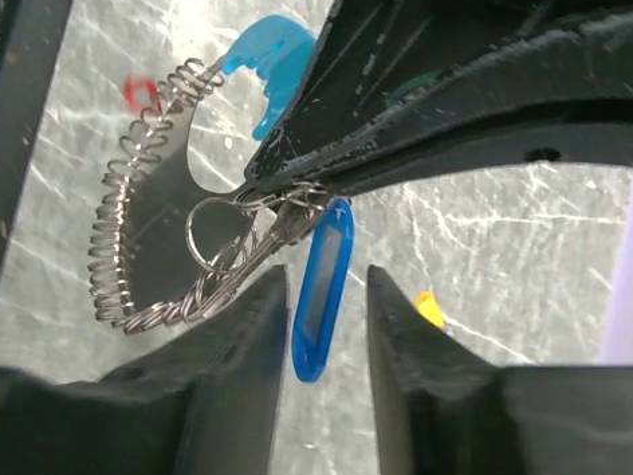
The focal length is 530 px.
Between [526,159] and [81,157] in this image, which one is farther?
[81,157]

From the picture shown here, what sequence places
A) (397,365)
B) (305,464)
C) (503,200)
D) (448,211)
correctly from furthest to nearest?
(503,200)
(448,211)
(305,464)
(397,365)

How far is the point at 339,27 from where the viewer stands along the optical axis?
15.1 cm

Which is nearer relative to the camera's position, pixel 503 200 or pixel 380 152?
pixel 380 152

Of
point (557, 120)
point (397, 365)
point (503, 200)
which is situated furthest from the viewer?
point (503, 200)

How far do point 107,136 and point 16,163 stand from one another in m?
0.063

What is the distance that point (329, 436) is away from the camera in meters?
0.517

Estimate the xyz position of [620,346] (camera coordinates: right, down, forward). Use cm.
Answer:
(41.3, 14.8, 69.8)

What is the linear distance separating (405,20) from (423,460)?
119 mm

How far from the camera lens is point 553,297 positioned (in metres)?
0.654

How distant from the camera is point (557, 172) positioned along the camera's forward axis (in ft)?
2.076

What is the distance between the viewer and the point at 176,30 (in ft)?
1.338

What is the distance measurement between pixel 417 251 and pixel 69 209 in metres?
0.325

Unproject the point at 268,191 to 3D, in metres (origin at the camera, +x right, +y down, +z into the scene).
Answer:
(-0.014, -0.014, 0.159)

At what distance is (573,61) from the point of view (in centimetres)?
9.8

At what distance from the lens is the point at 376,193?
0.512 m

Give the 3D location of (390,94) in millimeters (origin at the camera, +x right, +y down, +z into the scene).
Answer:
(20, -37, 136)

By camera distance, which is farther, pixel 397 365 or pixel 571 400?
pixel 397 365

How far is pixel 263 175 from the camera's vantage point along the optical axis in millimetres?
155

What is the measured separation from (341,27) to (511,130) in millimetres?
60

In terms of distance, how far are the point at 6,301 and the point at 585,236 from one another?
641 mm

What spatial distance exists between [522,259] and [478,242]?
0.256ft

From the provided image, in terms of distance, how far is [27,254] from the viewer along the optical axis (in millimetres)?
381
